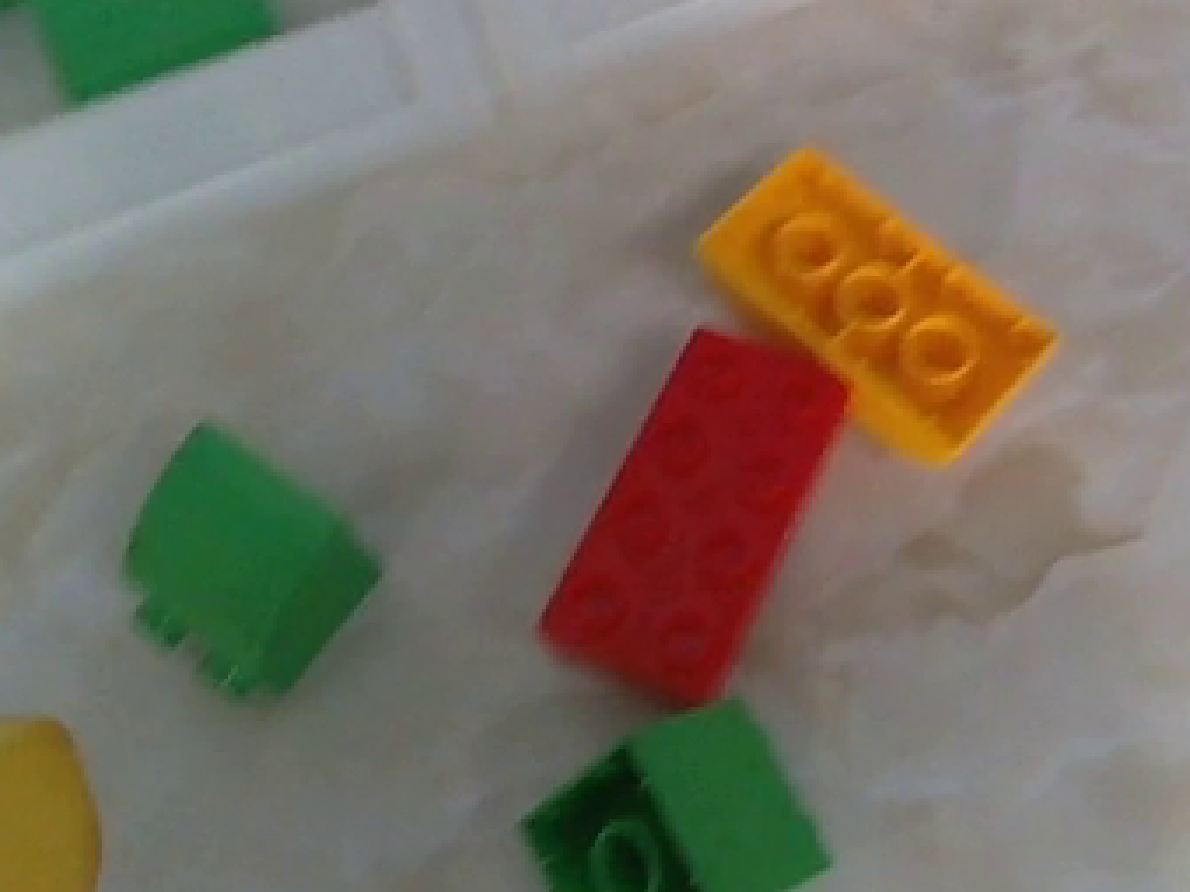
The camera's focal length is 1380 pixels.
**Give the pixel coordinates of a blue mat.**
blue mat not visible

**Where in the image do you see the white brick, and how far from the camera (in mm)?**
not in the image

**Measure the width of the loose red plastic brick from the image. Measure in mm.**
32

